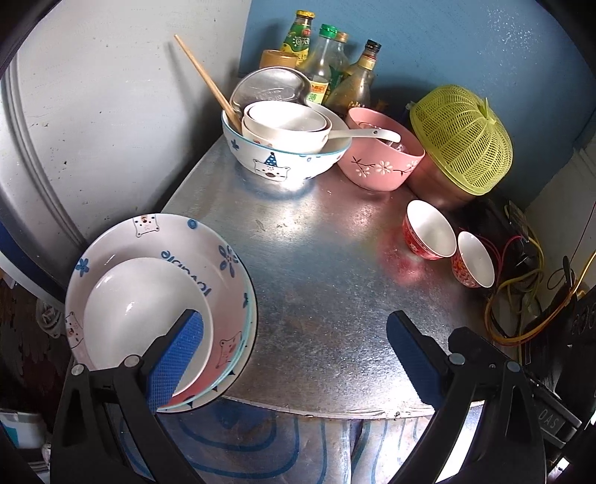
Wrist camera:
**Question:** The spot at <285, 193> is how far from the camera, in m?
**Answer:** 0.339 metres

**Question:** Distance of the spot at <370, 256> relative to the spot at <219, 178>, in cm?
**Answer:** 25.4 centimetres

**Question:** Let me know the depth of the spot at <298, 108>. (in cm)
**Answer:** 32.1 centimetres

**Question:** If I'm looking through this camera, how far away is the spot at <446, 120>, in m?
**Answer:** 0.281 metres

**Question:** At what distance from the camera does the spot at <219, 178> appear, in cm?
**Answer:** 32.4 centimetres

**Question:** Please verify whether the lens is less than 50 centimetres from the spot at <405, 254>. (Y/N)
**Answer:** Y

